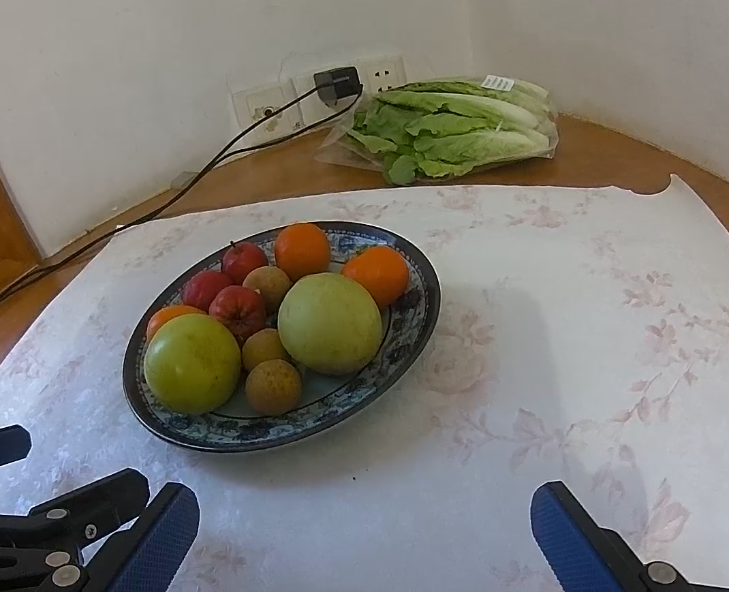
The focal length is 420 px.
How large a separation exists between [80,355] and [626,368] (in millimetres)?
341

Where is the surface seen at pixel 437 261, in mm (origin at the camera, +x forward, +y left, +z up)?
(259, -45, 22)

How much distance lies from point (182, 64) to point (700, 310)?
60.3cm

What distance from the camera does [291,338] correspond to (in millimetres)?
175

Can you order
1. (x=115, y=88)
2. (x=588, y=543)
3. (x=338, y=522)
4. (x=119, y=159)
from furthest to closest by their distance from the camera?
(x=119, y=159) > (x=115, y=88) > (x=338, y=522) > (x=588, y=543)

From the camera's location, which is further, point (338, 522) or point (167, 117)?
point (167, 117)

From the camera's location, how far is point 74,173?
0.450 m

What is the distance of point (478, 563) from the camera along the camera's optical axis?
0.117 m

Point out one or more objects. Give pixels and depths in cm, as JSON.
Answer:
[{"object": "blue-patterned plate", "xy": [421, 325], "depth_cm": 19.3}]

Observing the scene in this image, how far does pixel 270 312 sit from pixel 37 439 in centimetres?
17.5

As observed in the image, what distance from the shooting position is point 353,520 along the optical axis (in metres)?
0.138

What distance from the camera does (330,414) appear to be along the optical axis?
6.53 inches

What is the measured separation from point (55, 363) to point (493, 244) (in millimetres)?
327

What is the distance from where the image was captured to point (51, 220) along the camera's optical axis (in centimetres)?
45.6

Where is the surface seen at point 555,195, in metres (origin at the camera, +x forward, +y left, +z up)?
(0.315, -0.155, 0.088)

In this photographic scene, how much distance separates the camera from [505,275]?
0.237m

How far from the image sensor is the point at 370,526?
0.443ft

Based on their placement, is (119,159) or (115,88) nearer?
(115,88)
